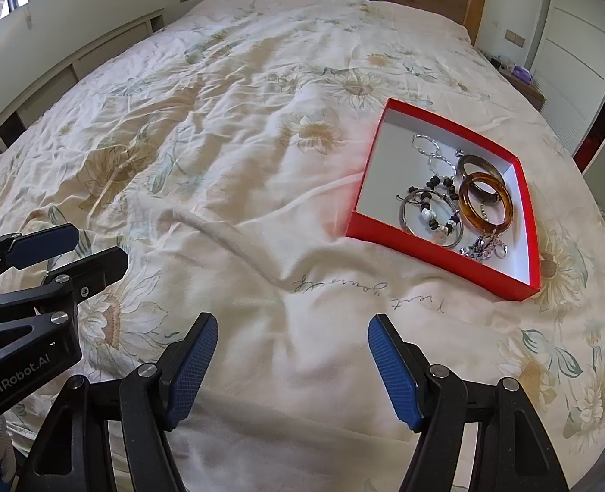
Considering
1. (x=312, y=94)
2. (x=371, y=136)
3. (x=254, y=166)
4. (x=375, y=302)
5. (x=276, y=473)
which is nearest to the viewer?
(x=276, y=473)

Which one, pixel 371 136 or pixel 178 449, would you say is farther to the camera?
pixel 371 136

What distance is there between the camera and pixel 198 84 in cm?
37.6

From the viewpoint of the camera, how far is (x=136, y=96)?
1.222 feet

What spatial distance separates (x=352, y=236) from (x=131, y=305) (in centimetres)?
19.4

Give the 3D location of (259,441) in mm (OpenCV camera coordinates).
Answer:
(-27, 128, 138)

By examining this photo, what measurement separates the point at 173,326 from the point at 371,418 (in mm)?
152

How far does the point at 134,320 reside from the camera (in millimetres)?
168

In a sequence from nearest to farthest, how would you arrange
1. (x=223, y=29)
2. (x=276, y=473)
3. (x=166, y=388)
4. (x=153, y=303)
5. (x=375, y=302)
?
(x=166, y=388)
(x=276, y=473)
(x=153, y=303)
(x=375, y=302)
(x=223, y=29)

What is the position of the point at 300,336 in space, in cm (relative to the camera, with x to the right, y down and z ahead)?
(-0.1, 6.6, 18.4)

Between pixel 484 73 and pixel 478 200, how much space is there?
710 millimetres

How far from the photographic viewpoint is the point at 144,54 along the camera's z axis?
0.618 m

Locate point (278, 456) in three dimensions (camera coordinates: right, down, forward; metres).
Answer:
(-0.014, 0.137, 0.132)

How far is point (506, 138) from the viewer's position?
325 mm

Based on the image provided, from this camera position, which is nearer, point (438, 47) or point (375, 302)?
point (375, 302)

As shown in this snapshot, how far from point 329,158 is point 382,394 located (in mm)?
240

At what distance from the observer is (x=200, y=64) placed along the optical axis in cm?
45.7

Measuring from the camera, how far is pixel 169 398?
0.059 m

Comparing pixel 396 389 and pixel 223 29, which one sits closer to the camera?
pixel 396 389

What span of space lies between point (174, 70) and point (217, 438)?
639 millimetres

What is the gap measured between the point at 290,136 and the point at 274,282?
190 millimetres

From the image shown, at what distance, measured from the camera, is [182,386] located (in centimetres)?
6.8

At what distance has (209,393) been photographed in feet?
0.476
